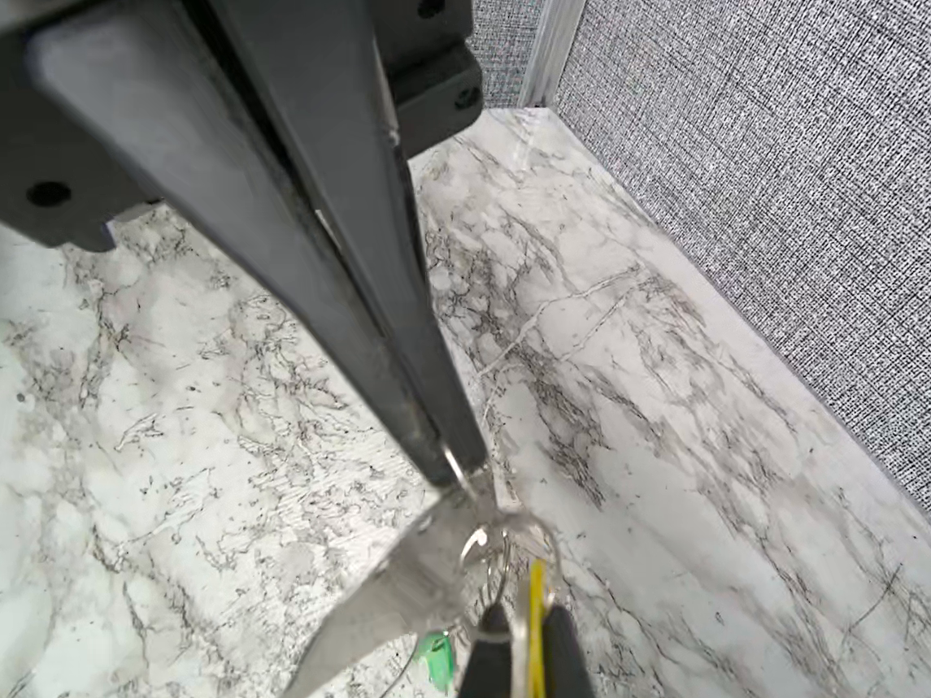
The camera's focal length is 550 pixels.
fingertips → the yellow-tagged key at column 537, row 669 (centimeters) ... 1.6
